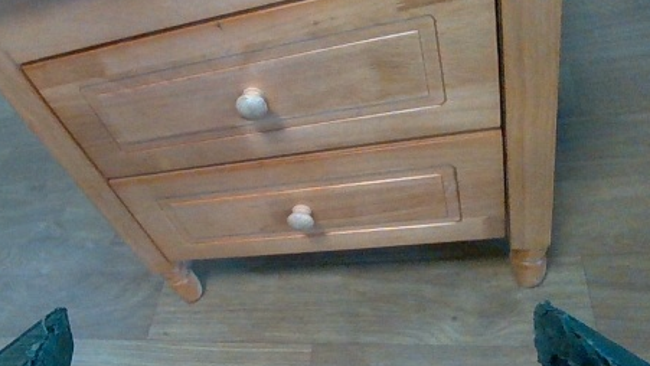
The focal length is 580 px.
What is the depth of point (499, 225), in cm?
54.4
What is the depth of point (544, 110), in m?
0.433
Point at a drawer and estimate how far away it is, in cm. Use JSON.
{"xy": [427, 190], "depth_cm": 51.0}
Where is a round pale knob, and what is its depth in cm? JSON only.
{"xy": [251, 104], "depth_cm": 44.8}
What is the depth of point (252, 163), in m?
0.514
